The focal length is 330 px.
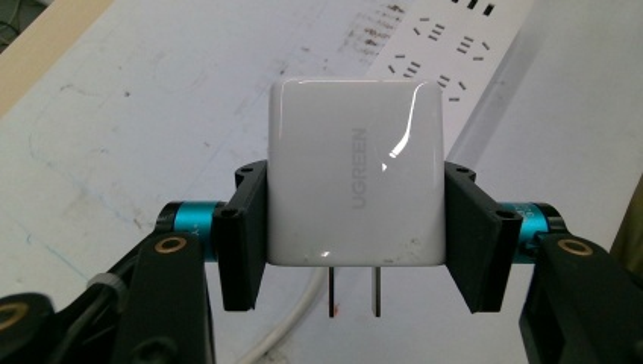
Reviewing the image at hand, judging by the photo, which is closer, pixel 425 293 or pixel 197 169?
pixel 425 293

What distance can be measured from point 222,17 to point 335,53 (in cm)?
12.4

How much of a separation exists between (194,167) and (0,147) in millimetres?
191

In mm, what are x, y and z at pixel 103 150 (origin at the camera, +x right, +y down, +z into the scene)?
(-196, -28, 294)

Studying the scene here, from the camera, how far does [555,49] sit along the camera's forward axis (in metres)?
0.285

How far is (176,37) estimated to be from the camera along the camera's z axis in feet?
1.064

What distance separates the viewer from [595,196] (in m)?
0.246

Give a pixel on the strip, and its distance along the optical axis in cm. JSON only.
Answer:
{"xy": [449, 46], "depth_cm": 26.1}

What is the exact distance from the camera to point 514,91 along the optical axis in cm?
27.6

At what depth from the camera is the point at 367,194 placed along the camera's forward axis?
7.6cm

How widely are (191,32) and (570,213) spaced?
1.205 ft

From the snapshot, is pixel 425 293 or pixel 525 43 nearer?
pixel 425 293

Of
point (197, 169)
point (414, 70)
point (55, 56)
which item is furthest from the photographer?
point (55, 56)

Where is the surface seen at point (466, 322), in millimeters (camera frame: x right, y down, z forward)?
(101, 98, 228)

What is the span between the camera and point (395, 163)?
0.250 feet

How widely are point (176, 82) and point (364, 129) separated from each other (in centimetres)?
28.6

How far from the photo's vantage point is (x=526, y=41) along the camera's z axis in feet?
0.949

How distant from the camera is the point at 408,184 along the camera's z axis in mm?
76

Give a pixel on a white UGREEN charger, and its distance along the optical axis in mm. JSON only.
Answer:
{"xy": [354, 182], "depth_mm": 76}
